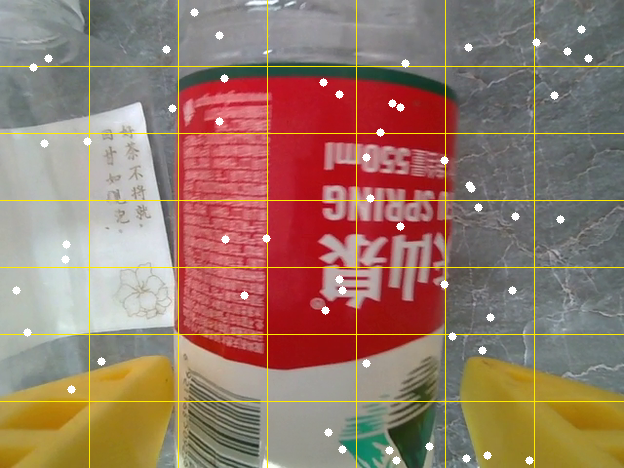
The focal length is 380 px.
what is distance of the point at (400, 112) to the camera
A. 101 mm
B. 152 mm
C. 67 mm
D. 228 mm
C

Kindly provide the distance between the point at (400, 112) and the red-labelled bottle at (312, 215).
24 mm.

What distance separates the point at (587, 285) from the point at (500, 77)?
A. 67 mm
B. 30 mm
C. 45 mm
A

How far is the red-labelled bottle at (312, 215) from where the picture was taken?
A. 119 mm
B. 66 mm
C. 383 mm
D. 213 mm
B

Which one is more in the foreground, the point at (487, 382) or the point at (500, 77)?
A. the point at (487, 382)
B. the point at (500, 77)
A

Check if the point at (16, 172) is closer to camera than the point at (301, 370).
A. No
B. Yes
A

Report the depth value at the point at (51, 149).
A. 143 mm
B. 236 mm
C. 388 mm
A

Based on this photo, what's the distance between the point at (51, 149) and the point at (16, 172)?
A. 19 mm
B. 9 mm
A

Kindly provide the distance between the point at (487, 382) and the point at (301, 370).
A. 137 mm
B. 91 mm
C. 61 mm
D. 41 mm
D

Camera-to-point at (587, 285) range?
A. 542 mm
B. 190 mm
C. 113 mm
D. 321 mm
C

